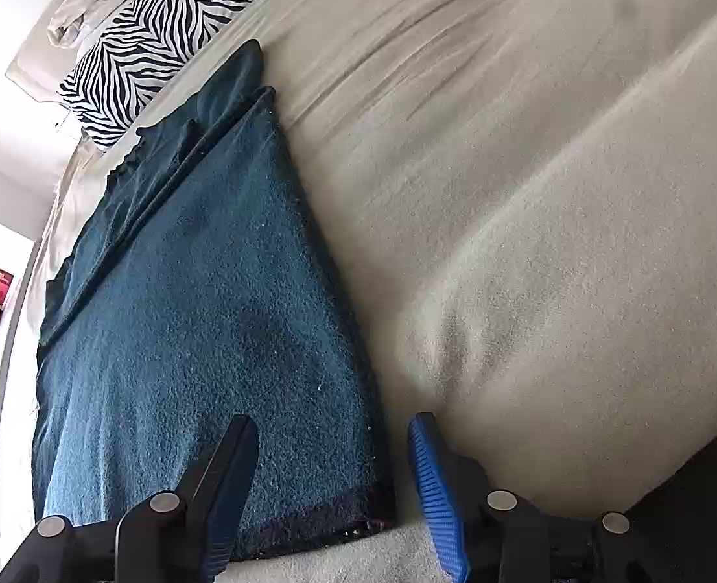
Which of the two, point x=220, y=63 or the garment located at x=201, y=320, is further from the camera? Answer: point x=220, y=63
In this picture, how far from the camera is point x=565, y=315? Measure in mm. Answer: 118
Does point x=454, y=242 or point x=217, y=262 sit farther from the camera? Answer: point x=217, y=262
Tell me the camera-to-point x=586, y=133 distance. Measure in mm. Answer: 140
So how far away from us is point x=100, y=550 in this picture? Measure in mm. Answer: 58
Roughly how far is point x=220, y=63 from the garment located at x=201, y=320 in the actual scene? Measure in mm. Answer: 471
